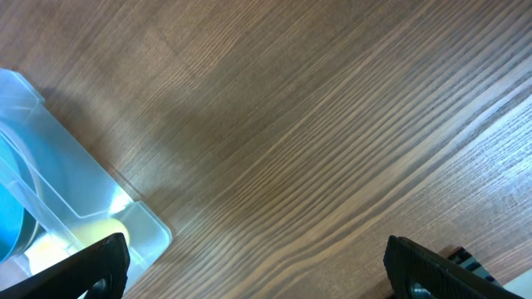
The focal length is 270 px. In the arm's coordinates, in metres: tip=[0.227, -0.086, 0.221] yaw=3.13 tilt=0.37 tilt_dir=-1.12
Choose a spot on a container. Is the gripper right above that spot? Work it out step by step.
Container: pixel (71, 195)
Going straight down, the gripper lands at: (297, 159)
Gap right in the picture ≈ -0.248 m
Gap up in the picture ≈ -0.039 m
Picture right, in the arm's axes = (cos(yaw), sin(yaw)) = (cos(3.13), sin(3.13)) = (-1.000, 0.012)
Picture up, in the arm's axes = (-sin(yaw), cos(yaw)) = (-0.012, -1.000)
Move = gap right * picture right + gap up * picture up = -0.248 * (-1.000, 0.012) + (-0.039) * (-0.012, -1.000) = (0.248, 0.036) m
Target = tip + move = (0.227, -0.086) + (0.248, 0.036) = (0.475, -0.050) m
Length of the move = sqrt(0.248^2 + 0.036^2) = 0.251 m
Lined up (within 0.02 m)? 0.251 >= 0.02, so no
